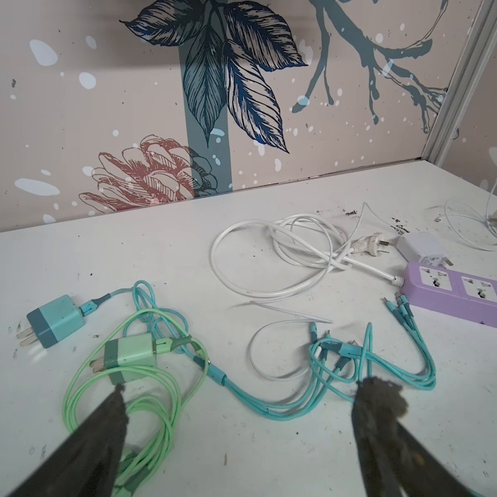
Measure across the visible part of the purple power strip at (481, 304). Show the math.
Physical span ≈ 5.6 cm
Opposite edges: (477, 322), (488, 279)
Span in pixels = √((488 − 477)² + (322 − 279)²) = 44 px
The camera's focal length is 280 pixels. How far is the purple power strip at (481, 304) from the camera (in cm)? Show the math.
Distance = focal length × physical span / span in pixels = 280 × 5.6 / 44 = 35.6 cm
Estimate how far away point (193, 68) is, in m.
0.490
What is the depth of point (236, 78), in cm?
52.2
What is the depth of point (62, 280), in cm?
39.6
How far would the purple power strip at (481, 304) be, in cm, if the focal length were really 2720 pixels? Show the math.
Distance = focal length × physical span / span in pixels = 2720 × 5.6 / 44 = 346.2 cm
